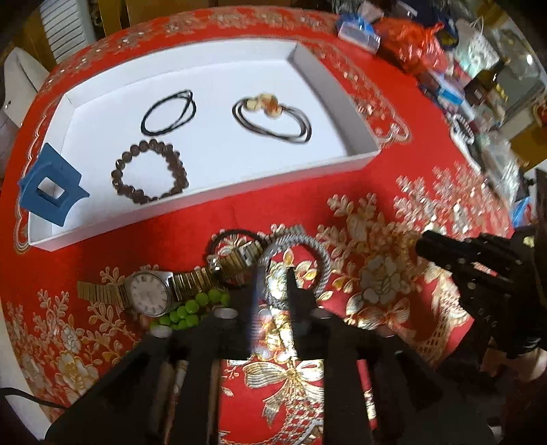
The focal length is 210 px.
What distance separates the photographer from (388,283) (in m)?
0.17

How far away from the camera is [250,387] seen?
0.13 m

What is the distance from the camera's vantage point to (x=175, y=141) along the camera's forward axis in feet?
0.55

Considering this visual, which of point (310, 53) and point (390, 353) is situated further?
point (310, 53)

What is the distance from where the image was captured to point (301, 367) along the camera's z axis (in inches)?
5.40

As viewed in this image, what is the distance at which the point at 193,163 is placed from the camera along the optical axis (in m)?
0.17

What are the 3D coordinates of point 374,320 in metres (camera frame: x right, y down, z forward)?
(0.093, 0.086, 0.159)

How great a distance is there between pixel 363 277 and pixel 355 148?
0.13 metres

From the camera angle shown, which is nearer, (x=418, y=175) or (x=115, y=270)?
(x=115, y=270)

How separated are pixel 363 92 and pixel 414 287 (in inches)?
10.98

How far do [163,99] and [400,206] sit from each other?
0.29 metres

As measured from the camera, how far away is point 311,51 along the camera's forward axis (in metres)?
0.27

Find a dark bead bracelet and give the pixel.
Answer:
(150, 174)

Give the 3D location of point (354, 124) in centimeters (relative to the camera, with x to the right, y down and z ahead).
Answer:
(8.7, -10.4, 19.1)

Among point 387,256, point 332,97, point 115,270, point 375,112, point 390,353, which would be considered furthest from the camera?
point 375,112

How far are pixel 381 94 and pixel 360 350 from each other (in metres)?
0.36

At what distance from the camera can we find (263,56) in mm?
226

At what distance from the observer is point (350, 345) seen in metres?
0.06

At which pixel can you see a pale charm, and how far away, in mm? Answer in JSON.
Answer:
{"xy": [270, 105], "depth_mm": 193}
